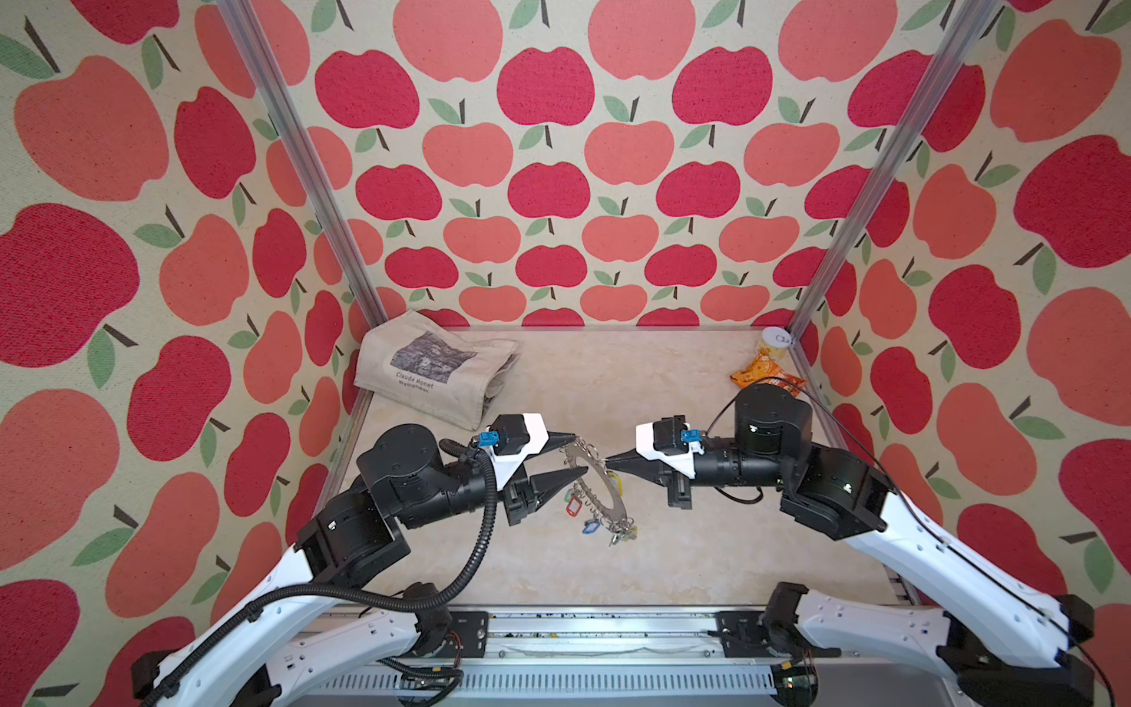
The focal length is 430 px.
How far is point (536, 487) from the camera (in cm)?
45.3
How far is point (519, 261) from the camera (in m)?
1.114
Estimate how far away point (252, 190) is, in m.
0.760
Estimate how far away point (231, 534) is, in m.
0.710
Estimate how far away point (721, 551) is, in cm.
84.3
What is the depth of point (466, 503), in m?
0.454
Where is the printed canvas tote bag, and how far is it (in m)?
(413, 361), 1.061 m
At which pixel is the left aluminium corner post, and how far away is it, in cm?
(253, 38), 73.5 cm
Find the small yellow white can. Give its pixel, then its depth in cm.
(774, 339), 113.7 cm
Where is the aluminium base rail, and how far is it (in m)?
(637, 654), 0.736 m
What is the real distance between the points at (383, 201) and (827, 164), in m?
0.990
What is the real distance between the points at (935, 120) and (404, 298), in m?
1.243
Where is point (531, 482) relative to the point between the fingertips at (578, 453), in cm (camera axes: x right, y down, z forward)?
-5.1, 1.9, -6.2
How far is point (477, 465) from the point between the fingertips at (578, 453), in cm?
12.1
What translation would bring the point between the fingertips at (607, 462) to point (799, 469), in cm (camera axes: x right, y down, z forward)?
19.4, -1.2, -9.2
